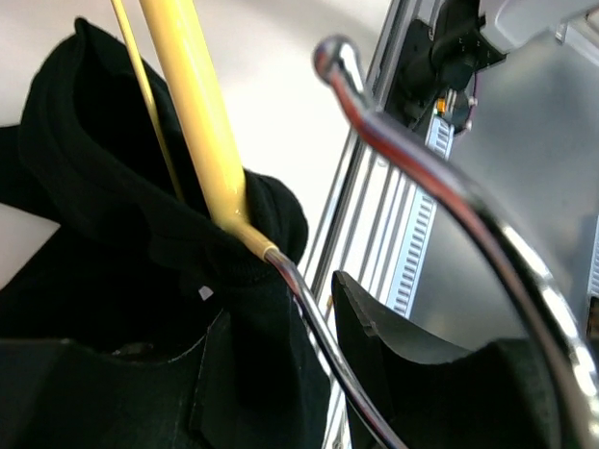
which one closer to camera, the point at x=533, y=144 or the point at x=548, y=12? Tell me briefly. Looks like the point at x=548, y=12.
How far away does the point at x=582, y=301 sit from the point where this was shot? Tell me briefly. Looks like 61.4 centimetres.
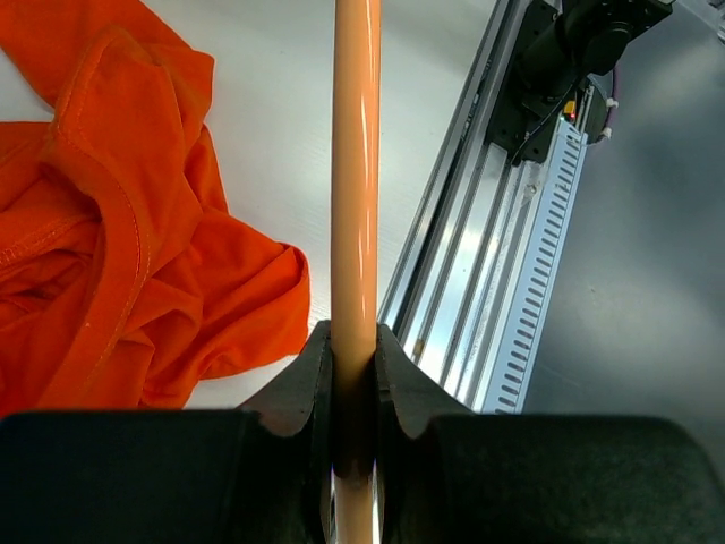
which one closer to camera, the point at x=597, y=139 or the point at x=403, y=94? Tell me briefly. Looks like the point at x=403, y=94.
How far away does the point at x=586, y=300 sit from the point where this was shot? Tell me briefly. Looks like 44.9 centimetres.
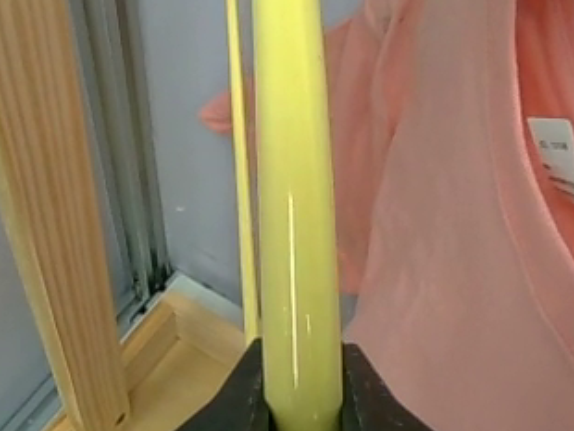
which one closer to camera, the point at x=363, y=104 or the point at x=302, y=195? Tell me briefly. Looks like the point at x=302, y=195.
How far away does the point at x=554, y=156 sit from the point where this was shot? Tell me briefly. Looks like 20.3 centimetres.
